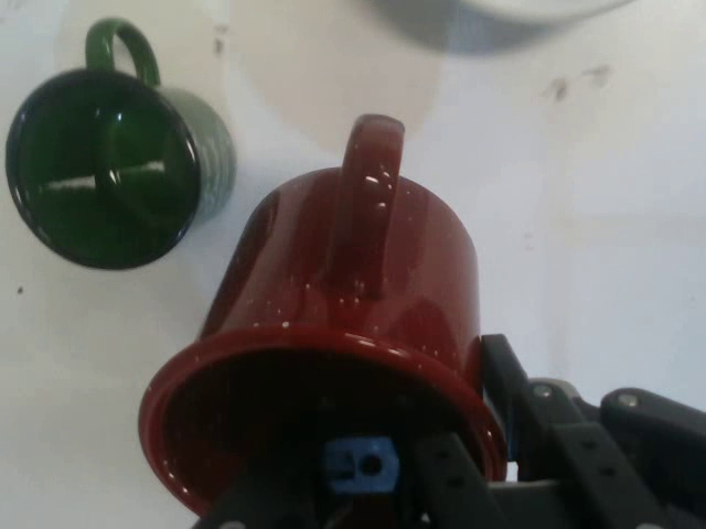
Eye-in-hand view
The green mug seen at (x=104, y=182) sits 36.7 cm from the camera.
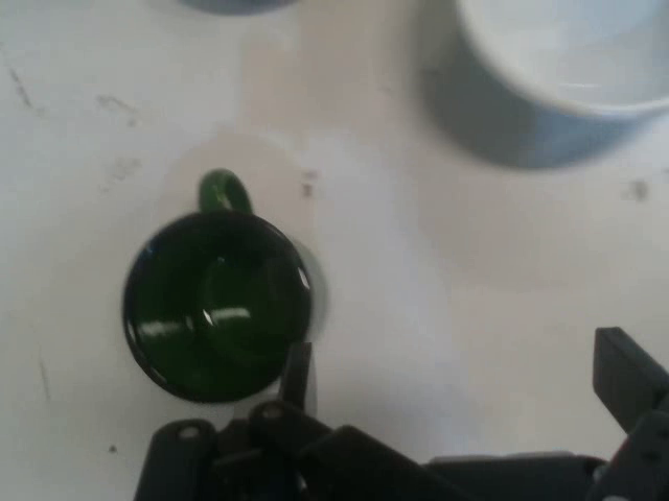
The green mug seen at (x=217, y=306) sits 36.3 cm from the camera.
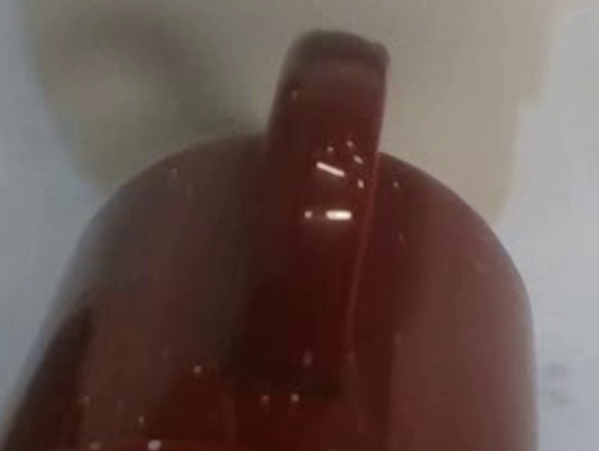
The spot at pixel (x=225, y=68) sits 27.8 cm from the camera.
